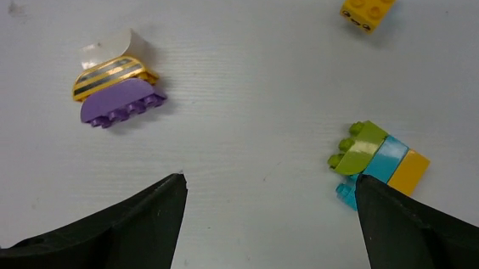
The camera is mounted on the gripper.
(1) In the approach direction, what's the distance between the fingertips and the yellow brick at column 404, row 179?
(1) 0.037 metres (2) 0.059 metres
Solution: 2
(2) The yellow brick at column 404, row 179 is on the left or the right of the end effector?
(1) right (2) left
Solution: 1
